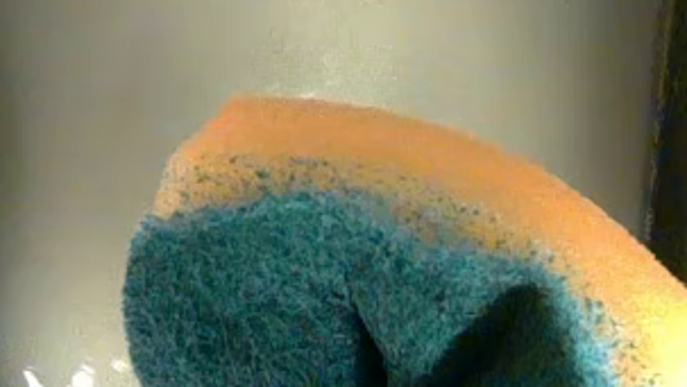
Input: What's the z-distance of the point at (445, 329) from the camera, in meters? No need to be exact. Just the number.
Output: 0.09
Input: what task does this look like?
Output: Possibly wiping or scrubbing a surface
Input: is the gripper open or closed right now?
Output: The gripper's fingers aren't clearly visible, so I can't tell whether it's open or closed.
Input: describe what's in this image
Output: A close-up of an orange and dark teal scouring sponge, bent or creased, against a plain greyish surface with a dark strip at the right edge.
Input: How far away from the viewer does the point at (202, 281) sit, in meters? No need to be exact. Just the number.
Output: 0.09
Input: Which is nearest the camera out of the yellow-and-green sponge at (420, 360) and the point at (232, 28)?
Output: yellow-and-green sponge at (420, 360)
Input: Please identify which of the point at (53, 164) and the point at (345, 241) is nearest the camera.
Output: point at (345, 241)
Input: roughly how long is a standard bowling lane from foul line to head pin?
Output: About 18 m (60 ft)
